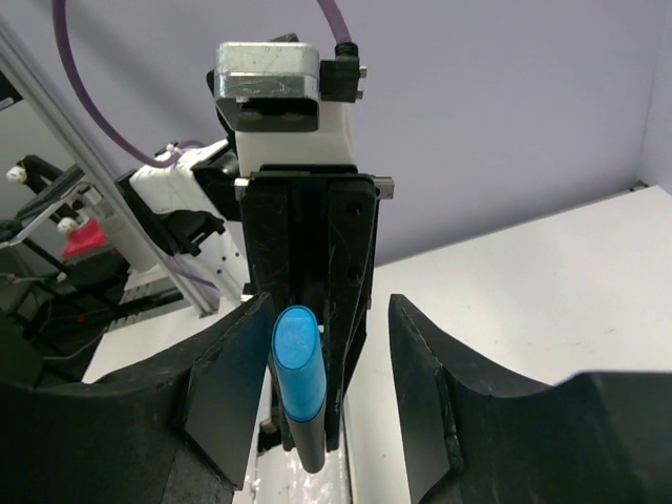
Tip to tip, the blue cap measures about 1.7 inches.
